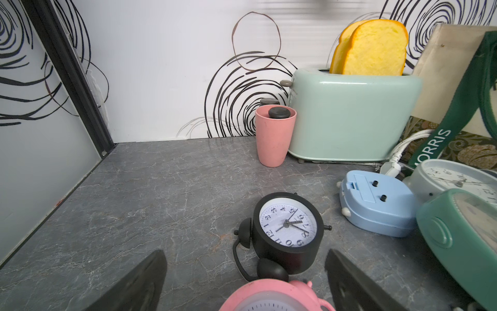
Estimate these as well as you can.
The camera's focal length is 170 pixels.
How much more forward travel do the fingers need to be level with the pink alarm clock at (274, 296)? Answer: 27 millimetres
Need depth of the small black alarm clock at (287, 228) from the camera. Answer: 217 millimetres
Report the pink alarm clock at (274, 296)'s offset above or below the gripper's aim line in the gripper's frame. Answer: down 92 millimetres
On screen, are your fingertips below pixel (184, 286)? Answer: no
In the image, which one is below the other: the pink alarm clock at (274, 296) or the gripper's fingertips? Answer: the pink alarm clock at (274, 296)
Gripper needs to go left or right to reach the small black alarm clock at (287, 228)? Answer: right
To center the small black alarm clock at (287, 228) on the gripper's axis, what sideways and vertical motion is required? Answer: right 51 millimetres, then down 84 millimetres
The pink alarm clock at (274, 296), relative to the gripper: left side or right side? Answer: right
